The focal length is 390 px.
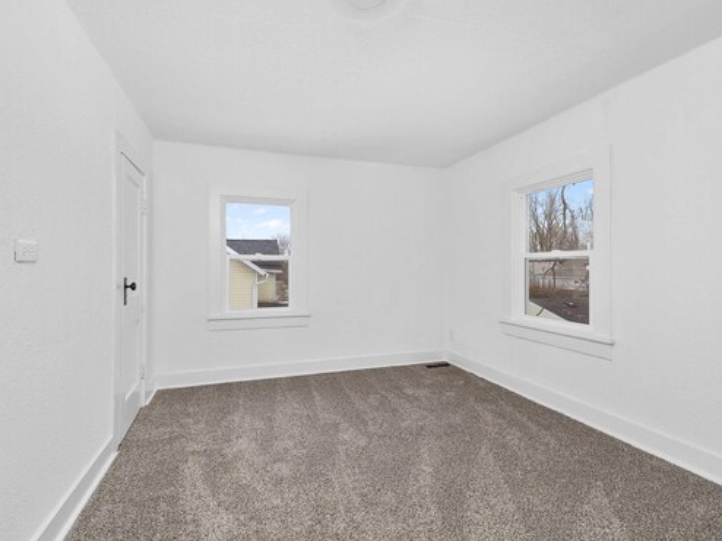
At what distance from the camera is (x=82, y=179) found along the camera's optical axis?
1.89 meters

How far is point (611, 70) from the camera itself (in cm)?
249

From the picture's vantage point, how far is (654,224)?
250cm

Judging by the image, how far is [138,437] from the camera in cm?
255

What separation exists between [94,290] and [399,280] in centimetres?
317

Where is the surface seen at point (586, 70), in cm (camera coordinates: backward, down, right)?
(-248, -124, 140)

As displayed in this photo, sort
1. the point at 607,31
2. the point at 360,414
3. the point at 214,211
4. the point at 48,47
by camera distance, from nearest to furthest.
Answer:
the point at 48,47 < the point at 607,31 < the point at 360,414 < the point at 214,211

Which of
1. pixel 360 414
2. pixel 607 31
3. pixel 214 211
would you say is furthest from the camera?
pixel 214 211

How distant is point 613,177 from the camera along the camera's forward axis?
275cm

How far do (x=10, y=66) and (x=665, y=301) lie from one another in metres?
3.40

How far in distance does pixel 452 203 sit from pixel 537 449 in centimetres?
290

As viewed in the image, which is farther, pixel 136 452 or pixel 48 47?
pixel 136 452

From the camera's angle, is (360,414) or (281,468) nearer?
(281,468)

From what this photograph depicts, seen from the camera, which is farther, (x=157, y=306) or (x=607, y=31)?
(x=157, y=306)

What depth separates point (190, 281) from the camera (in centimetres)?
370

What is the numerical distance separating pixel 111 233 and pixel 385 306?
293cm

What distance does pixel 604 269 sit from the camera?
2.80 meters

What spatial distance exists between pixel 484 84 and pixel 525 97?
0.41 m

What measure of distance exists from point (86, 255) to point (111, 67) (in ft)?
4.00

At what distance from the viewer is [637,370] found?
8.54 ft

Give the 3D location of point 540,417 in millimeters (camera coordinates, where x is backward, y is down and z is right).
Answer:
(-3003, 1120, 1356)

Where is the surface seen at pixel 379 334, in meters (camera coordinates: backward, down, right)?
(-4.50, 0.74, 0.20)

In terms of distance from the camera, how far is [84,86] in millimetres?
1932
